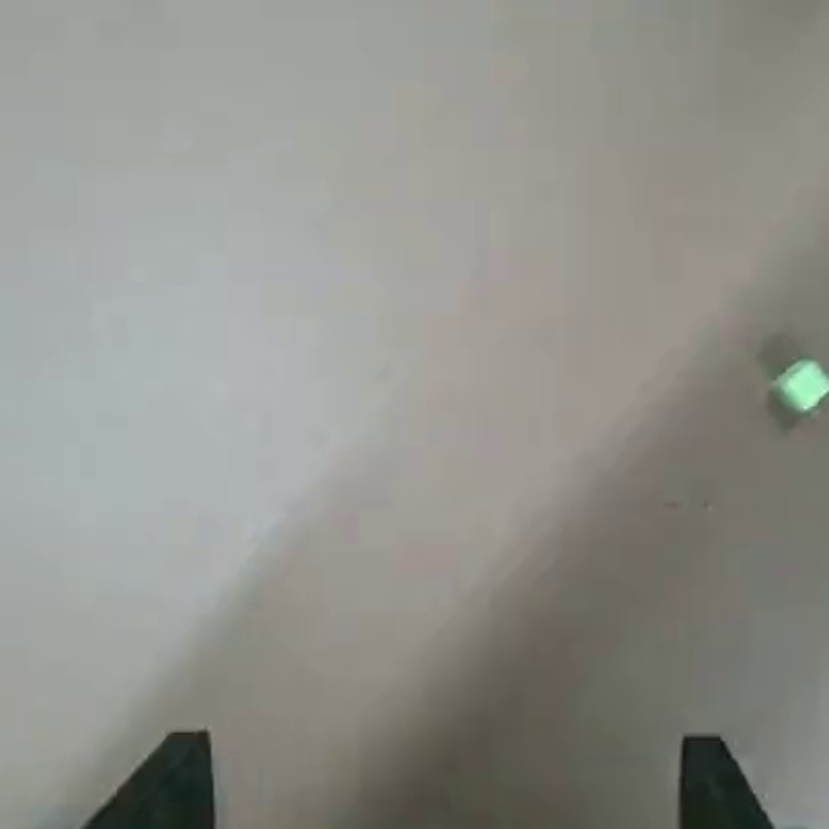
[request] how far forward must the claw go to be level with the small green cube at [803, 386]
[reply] roughly 0.315m
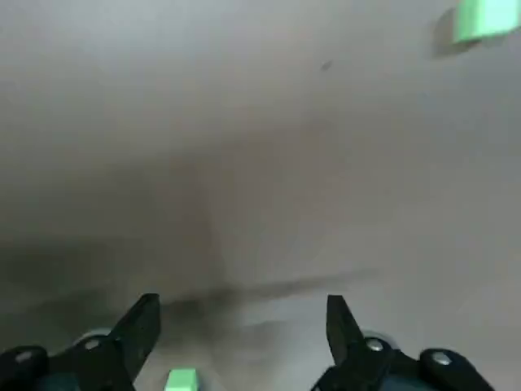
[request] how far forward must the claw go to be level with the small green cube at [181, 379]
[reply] roughly 0.070m
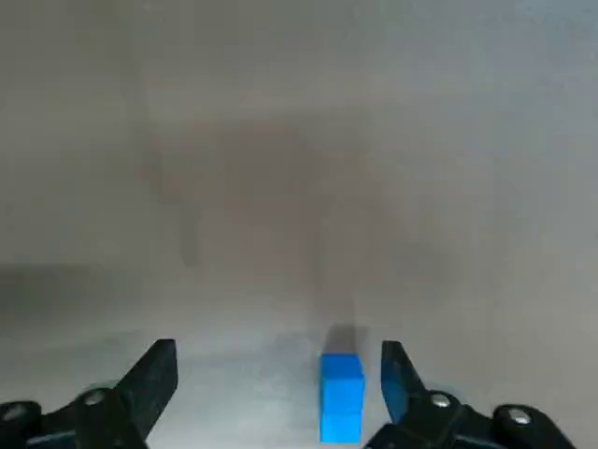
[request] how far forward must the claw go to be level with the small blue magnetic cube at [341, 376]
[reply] roughly 0.010m
